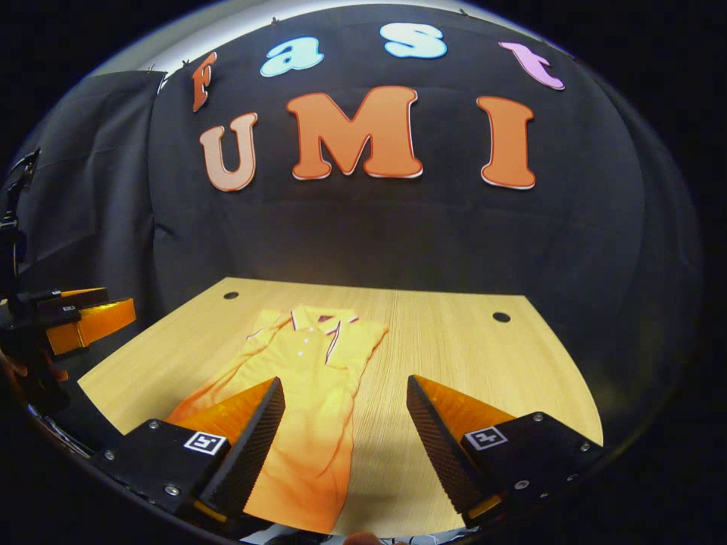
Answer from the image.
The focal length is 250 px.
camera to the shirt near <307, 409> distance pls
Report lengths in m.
0.277 m
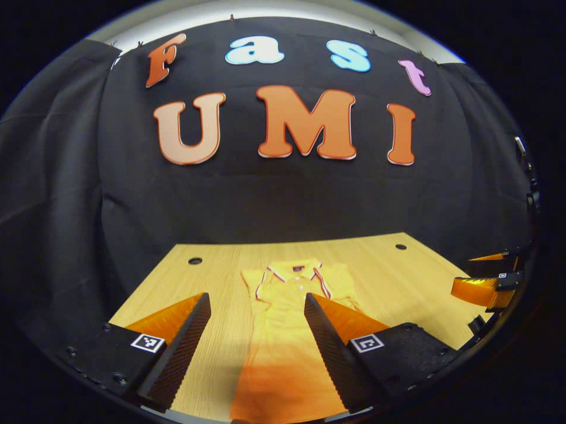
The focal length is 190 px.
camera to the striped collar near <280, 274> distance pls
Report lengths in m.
0.535 m
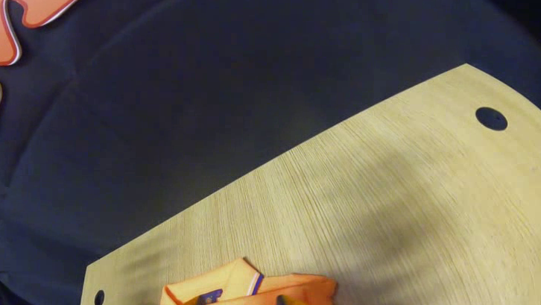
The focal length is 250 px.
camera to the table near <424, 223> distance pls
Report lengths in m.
0.195 m
